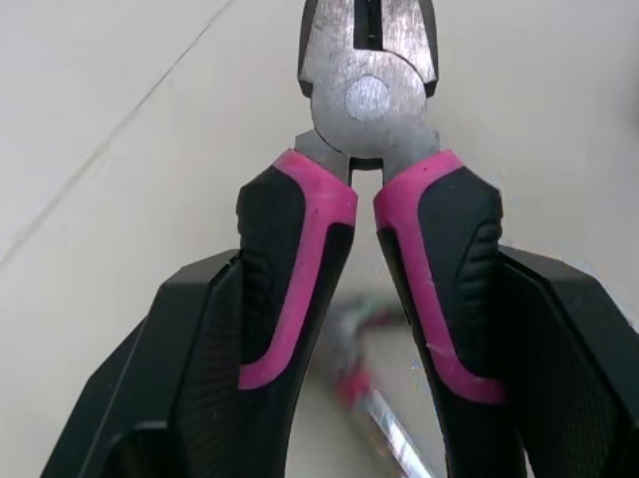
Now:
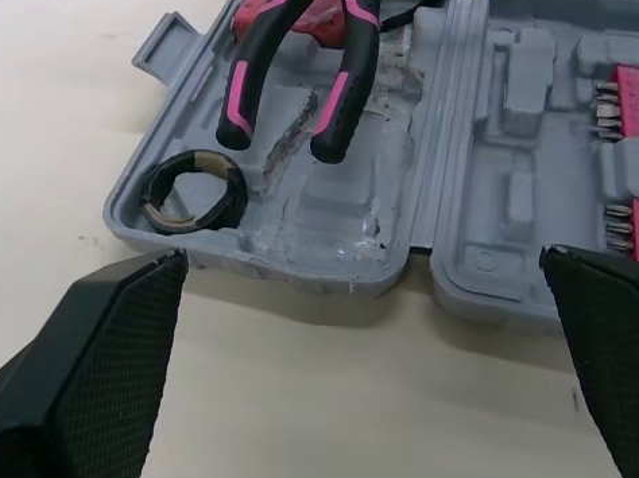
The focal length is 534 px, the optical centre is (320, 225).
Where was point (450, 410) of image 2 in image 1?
out of view
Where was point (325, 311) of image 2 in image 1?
out of view
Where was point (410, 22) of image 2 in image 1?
out of view
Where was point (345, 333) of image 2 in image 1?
out of view
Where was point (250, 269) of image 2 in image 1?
out of view
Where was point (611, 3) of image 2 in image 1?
out of view
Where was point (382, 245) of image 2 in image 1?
out of view
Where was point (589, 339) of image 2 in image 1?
on the gripper
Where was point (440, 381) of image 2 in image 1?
out of view
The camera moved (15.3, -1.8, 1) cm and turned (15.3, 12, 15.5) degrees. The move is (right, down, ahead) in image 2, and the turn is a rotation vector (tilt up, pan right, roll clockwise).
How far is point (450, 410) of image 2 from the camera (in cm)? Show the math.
In image 1: out of view, so can't triangulate
Estimated depth ≈ 18.1 cm
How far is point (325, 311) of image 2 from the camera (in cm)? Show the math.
In image 1: out of view, so can't triangulate
Estimated depth ≈ 20.6 cm
